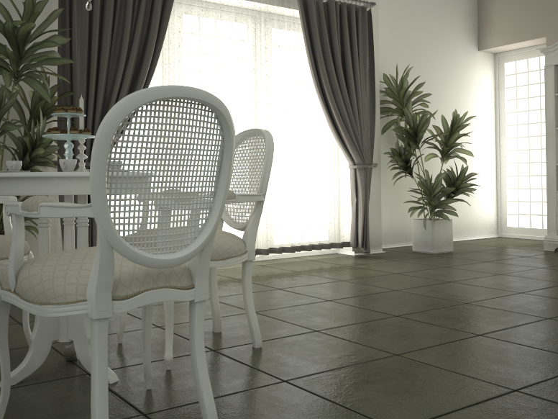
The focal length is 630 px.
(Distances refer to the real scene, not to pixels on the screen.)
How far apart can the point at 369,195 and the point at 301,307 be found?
3062mm

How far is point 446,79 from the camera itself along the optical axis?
26.1ft

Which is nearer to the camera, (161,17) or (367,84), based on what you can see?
(161,17)

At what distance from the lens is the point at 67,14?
4779mm

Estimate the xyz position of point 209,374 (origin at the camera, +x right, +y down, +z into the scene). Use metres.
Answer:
(-0.28, 0.67, 2.66)

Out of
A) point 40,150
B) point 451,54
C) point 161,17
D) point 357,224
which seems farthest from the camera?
point 451,54

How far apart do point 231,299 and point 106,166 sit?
106 inches

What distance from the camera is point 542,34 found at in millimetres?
7520

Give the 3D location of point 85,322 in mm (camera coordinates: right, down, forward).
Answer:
(-780, 454, 2613)

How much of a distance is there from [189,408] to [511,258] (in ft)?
15.6

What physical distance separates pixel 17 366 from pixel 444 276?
341 cm

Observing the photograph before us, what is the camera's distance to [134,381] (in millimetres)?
2578

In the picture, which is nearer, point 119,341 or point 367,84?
point 119,341

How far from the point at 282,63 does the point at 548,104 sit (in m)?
3.00

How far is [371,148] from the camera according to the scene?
21.7 ft

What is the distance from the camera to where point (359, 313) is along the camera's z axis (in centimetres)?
380

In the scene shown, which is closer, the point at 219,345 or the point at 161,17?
the point at 219,345

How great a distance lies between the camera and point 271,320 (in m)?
3.64

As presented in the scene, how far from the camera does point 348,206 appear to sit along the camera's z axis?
662 centimetres

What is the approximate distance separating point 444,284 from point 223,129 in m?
3.30

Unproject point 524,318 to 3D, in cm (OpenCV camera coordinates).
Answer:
(138, 61, 359)

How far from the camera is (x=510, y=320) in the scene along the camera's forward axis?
3543 millimetres

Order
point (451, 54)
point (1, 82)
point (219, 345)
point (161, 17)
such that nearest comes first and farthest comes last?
point (219, 345) < point (1, 82) < point (161, 17) < point (451, 54)
